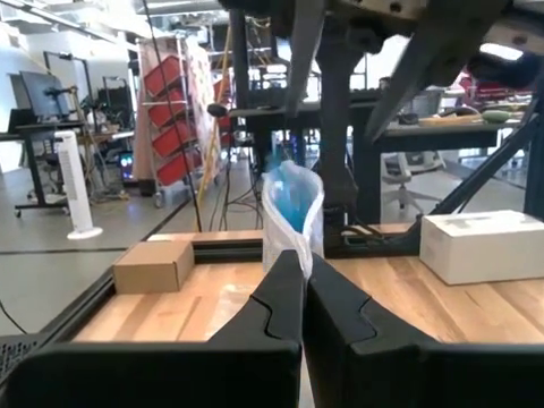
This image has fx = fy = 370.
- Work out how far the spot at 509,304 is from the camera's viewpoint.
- It's 49.3 centimeters away.
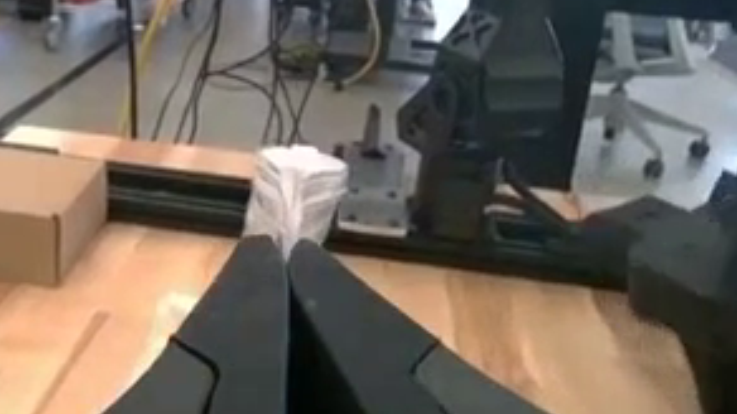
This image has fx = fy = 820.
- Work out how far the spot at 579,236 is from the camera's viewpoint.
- It's 63.6 centimeters away.
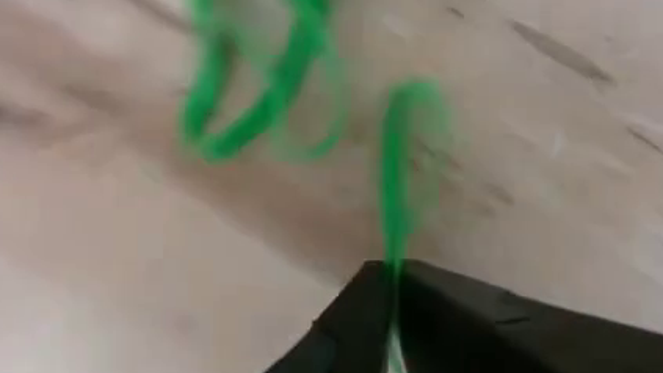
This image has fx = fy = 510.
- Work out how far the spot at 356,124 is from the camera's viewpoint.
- It's 10.7 centimeters away.
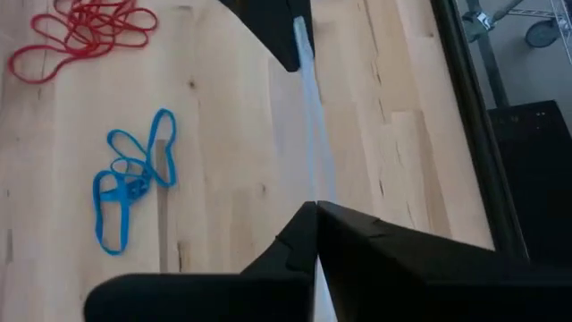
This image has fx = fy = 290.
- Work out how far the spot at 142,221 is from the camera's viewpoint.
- It's 26.7 centimeters away.
